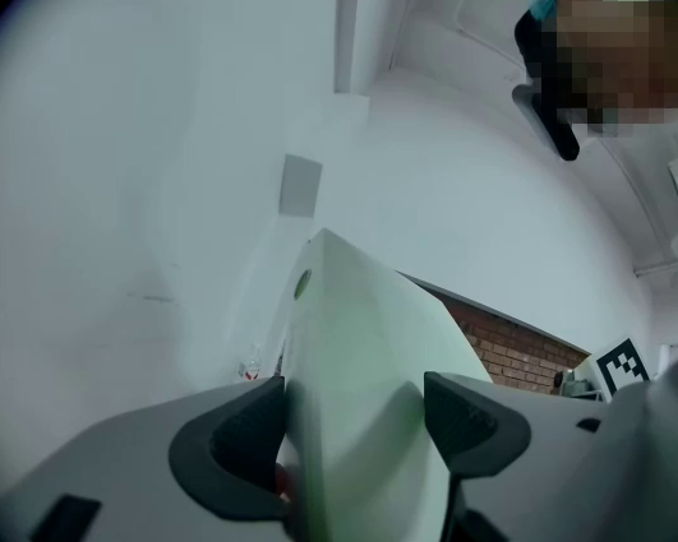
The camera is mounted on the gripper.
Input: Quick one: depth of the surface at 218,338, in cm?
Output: 63.0
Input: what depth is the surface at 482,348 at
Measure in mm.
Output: 908
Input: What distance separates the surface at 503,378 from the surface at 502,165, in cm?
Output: 141.9
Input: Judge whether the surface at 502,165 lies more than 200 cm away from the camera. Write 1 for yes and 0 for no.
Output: 0
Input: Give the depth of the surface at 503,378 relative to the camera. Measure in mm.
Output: 867
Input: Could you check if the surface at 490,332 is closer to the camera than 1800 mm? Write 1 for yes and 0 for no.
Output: 1
